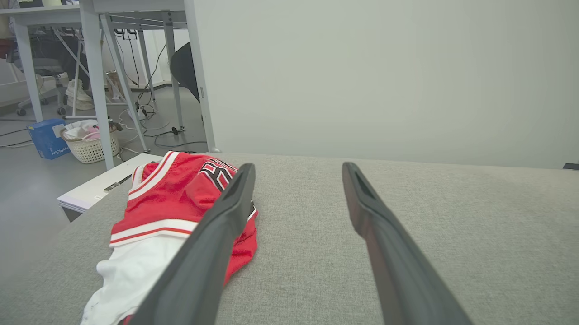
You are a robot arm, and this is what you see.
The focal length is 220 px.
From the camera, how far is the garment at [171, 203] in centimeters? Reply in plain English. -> The garment at [171, 203] sits about 29 centimeters away.
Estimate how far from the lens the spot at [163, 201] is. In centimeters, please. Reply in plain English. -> The camera is 29 centimeters from the spot at [163, 201].
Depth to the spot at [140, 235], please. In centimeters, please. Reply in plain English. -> The spot at [140, 235] sits about 26 centimeters away.
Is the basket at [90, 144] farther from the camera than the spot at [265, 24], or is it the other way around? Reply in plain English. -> Looks like the basket at [90, 144].
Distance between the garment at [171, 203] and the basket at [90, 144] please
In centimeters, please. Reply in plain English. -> It comes to 124 centimeters.
